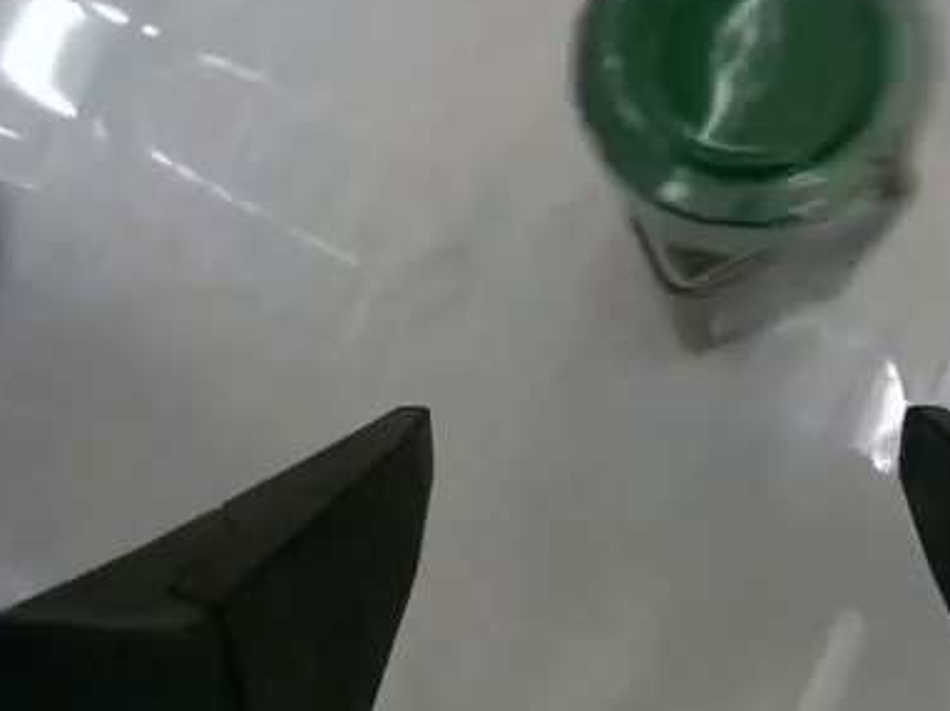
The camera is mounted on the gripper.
sideways move needed to align with the jar, in centimeters?
Answer:
0.9 cm right
Tell me whether the jar is above or below the gripper axis in the wrist view, and how far.
A: 4.8 cm down
B: 4.8 cm up
Answer:
B: 4.8 cm up
how far do I still have to push forward to be even with the jar
(in centimeters)
Answer:
0.6 cm
